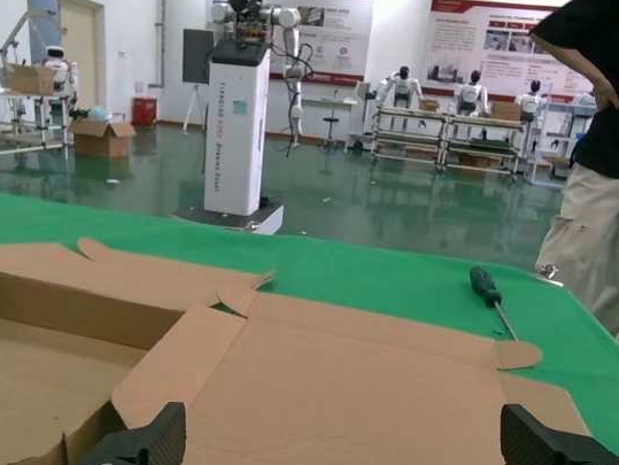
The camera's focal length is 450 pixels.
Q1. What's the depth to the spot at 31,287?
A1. 0.47 m

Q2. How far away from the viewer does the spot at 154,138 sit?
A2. 6.35 m

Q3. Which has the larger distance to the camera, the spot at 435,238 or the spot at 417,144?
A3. The spot at 417,144

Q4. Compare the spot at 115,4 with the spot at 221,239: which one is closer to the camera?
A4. The spot at 221,239

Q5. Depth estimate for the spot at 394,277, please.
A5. 0.70 m

